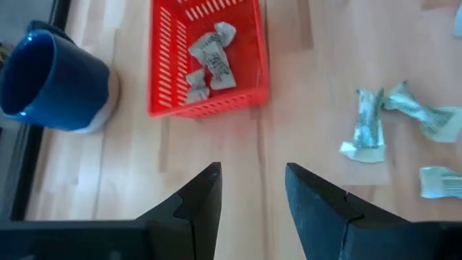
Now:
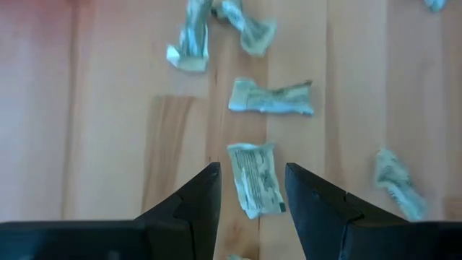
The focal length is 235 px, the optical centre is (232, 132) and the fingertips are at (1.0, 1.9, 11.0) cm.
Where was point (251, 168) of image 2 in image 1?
out of view
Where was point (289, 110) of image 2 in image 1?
out of view
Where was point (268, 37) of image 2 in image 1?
[457, 122]
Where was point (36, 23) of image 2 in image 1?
[232, 136]
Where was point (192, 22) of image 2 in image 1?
[366, 120]
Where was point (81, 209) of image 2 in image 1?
out of view
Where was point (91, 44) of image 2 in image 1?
[274, 147]
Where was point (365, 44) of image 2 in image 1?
out of view
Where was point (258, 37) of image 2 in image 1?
[443, 123]
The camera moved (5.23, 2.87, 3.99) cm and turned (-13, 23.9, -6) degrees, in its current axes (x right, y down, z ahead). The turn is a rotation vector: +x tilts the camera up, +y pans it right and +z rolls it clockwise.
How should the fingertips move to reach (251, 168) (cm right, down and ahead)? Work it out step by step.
Match in image 1: out of view, so can't triangulate
Depth ~ 16.5 cm
Right of the camera = (x - centre x) * depth / focal length = (251 - 232) * 16.5 / 235 = 1.3 cm
Down from the camera = (y - centre y) * depth / focal length = (168 - 132) * 16.5 / 235 = 2.5 cm
From the fingertips = (right, down, depth) - fingertips = (1.3, 2.5, 16.5) - (1.0, 1.9, 11.0) = (0.3, 0.6, 5.5) cm
If I closed now, would that point be between the fingertips? no
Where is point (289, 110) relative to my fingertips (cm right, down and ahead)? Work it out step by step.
Match in image 1: out of view, so can't triangulate
Depth ~ 16.5 cm
Right of the camera = (x - centre x) * depth / focal length = (289 - 232) * 16.5 / 235 = 4.0 cm
Down from the camera = (y - centre y) * depth / focal length = (110 - 132) * 16.5 / 235 = -1.5 cm
From the fingertips = (right, down, depth) - fingertips = (4.0, -1.5, 16.5) - (1.0, 1.9, 11.0) = (3.0, -3.4, 5.5) cm
If I closed now, would that point be between the fingertips? no
